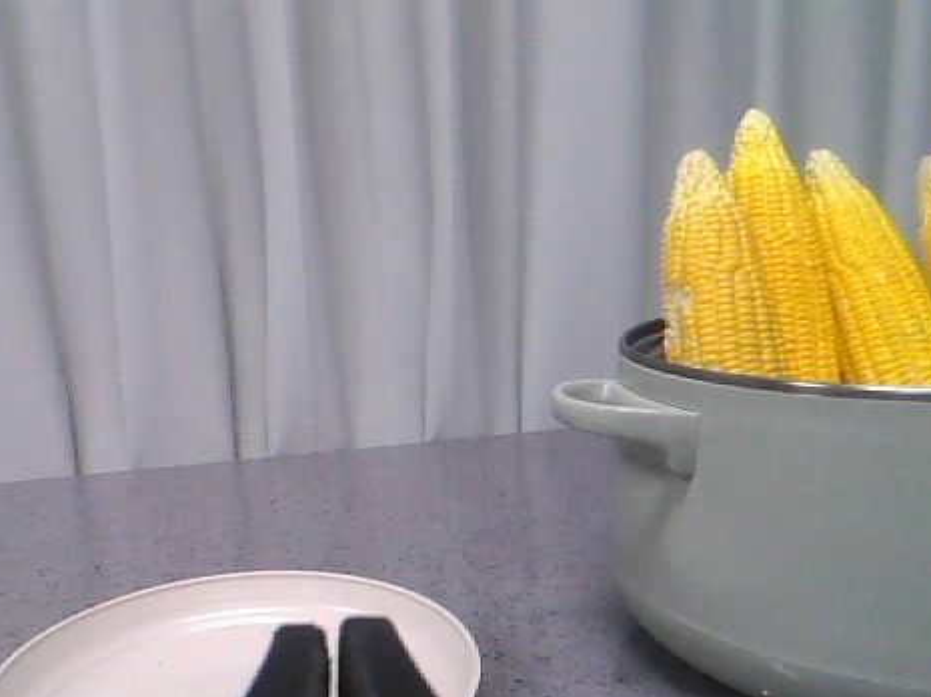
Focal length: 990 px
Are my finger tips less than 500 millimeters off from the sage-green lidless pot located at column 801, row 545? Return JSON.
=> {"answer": true}
